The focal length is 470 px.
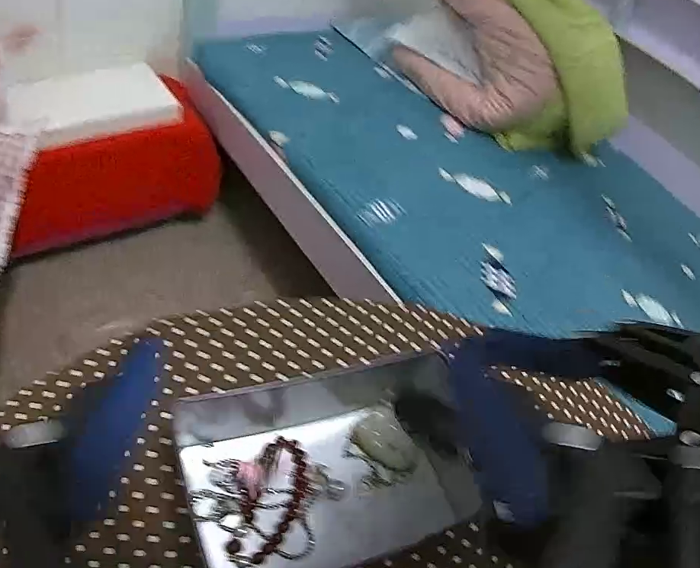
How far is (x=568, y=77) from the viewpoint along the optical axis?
3.474ft

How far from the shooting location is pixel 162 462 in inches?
9.30

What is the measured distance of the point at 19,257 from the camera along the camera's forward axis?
3.456ft

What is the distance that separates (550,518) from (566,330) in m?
0.776

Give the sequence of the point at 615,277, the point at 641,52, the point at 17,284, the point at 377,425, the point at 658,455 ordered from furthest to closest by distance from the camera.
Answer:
1. the point at 641,52
2. the point at 17,284
3. the point at 615,277
4. the point at 377,425
5. the point at 658,455

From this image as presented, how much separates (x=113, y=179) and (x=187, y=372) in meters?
0.943

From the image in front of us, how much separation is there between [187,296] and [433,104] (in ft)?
2.865

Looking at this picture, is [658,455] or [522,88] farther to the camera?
[522,88]

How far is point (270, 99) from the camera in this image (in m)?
1.081

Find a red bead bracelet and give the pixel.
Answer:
(280,499)

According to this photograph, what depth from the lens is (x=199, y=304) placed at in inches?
45.46

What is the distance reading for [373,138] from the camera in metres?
1.067

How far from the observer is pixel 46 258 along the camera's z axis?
1087mm

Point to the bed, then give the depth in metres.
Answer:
[456, 201], 0.974 metres

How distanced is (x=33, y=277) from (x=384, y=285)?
92.3cm

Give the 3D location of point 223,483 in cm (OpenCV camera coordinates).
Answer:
(-6.6, 11.1, 23.4)

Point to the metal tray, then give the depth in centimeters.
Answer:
[380, 521], 24.4 centimeters

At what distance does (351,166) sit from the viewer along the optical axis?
966mm

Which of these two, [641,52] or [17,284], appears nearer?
[17,284]

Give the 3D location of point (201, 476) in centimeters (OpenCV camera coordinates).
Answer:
(-7.8, 10.8, 23.3)
